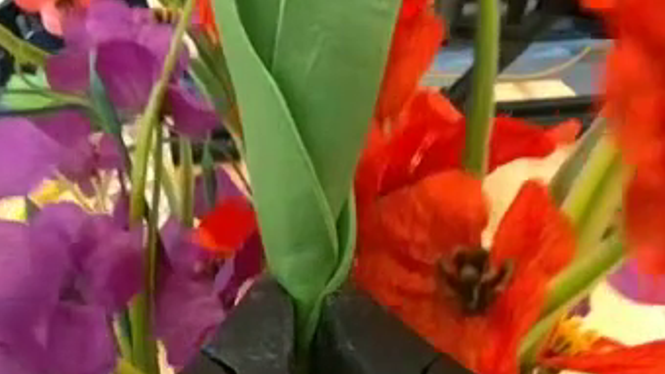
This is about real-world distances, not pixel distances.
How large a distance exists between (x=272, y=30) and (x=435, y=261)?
4.8cm

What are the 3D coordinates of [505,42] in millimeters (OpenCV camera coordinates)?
(63, -54, 250)

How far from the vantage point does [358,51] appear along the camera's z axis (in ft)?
0.319

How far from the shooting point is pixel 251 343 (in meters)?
0.076

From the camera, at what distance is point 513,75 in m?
0.861

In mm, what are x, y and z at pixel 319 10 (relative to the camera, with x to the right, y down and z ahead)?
(-2, -26, 95)

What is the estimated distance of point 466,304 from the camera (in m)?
0.113

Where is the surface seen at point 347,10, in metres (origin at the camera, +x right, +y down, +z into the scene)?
(0.002, -0.026, 0.095)

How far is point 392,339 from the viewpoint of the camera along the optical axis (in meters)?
0.080

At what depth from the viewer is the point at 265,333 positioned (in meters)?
0.079

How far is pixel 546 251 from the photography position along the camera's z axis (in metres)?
0.117

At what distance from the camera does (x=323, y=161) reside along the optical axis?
9.9cm

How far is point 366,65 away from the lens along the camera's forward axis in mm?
98

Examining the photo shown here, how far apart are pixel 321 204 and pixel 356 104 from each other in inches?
0.64
